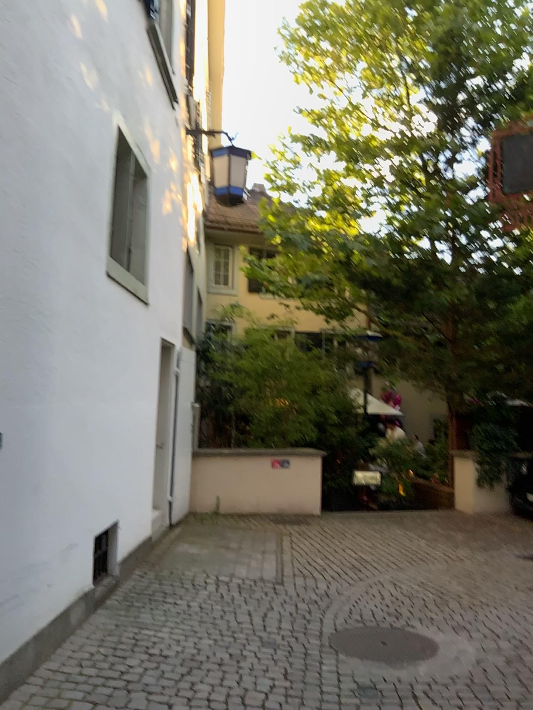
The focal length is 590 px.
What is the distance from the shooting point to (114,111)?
4203 millimetres

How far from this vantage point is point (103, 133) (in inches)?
155

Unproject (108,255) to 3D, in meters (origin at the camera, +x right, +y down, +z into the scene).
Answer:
(-1.11, -0.65, 4.20)

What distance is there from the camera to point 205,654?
362 centimetres

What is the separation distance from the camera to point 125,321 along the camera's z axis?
15.3ft

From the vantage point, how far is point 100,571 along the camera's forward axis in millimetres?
4074

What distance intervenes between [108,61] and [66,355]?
6.80 ft

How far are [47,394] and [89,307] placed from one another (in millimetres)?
811

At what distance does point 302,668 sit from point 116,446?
1989mm

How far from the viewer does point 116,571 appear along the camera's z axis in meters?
4.46

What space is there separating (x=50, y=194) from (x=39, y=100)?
447 millimetres

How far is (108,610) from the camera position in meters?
4.03

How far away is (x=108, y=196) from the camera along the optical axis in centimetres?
414

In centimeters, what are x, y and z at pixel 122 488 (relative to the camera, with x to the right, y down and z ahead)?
(-111, 109, 459)

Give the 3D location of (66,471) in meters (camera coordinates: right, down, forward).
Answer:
(-1.14, 0.72, 3.42)

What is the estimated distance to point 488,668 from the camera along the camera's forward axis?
3.69m

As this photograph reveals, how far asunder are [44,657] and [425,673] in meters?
2.22
